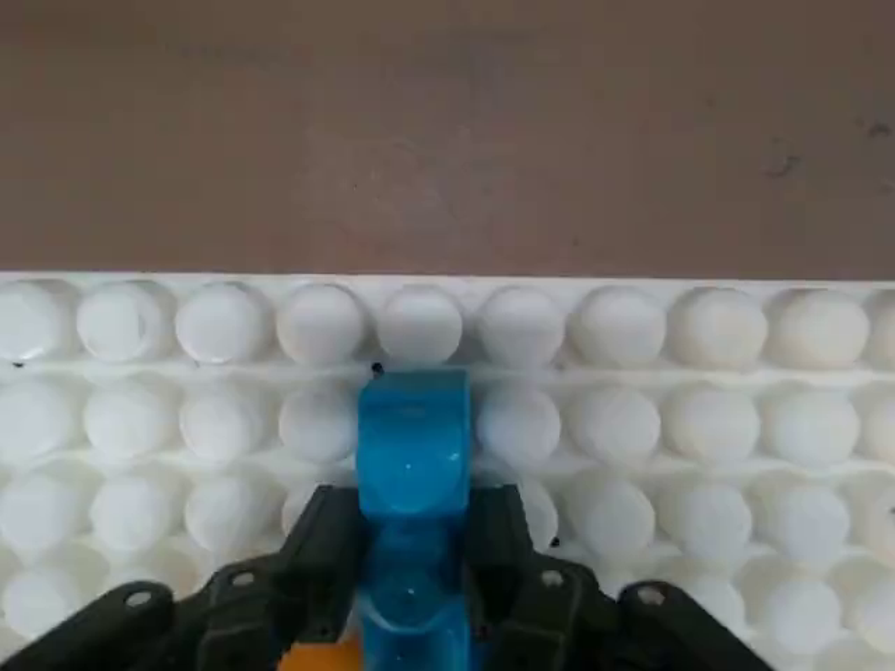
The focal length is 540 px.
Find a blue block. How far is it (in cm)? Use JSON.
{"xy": [413, 463], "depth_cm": 12.6}
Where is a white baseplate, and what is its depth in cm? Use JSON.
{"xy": [671, 421], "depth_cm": 17.4}
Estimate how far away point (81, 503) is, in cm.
17.9
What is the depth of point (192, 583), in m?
0.185
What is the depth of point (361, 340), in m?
0.170
